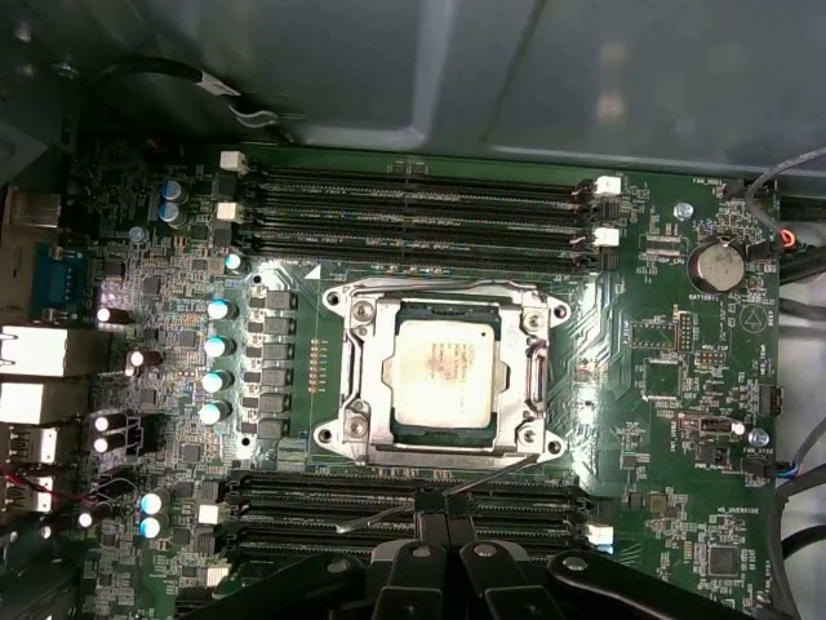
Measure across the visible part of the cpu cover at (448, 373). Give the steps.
True span ≈ 8.2 cm
Endpoints: (340, 370), (546, 377)
Span in the image = √((546 - 340)² + (377 - 370)²) = 206 px
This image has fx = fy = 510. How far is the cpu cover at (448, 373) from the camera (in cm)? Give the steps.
Depth = focal length × true span / span in the image = 510 × 8.2 / 206 = 20.3 cm
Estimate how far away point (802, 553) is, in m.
0.223
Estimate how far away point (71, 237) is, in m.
0.201
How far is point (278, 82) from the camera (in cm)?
17.1
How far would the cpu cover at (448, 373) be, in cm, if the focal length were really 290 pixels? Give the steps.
Depth = focal length × true span / span in the image = 290 × 8.2 / 206 = 11.5 cm
